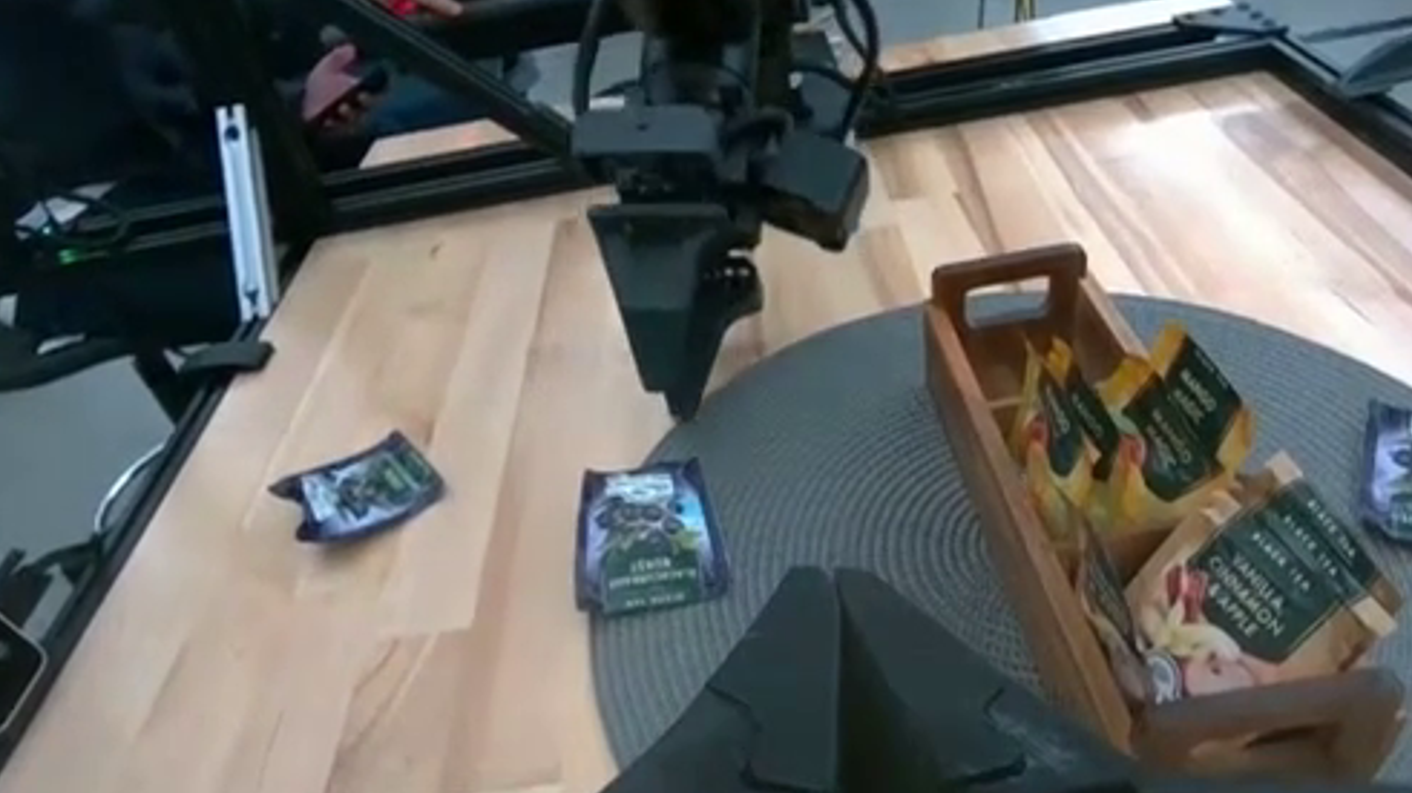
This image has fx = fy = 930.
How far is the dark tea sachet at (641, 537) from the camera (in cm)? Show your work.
Real size ≈ 6.1 cm
Endpoints: (579, 546), (718, 528)
Size in the image = √((718 - 579)² + (546 - 528)²) = 140 px
Distance from the camera = focal length · real size / size in the image = 930 · 6.1 / 140 = 40.5 cm
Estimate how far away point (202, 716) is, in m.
0.38
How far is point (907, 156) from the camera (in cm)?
66.1
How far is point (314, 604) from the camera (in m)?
0.42
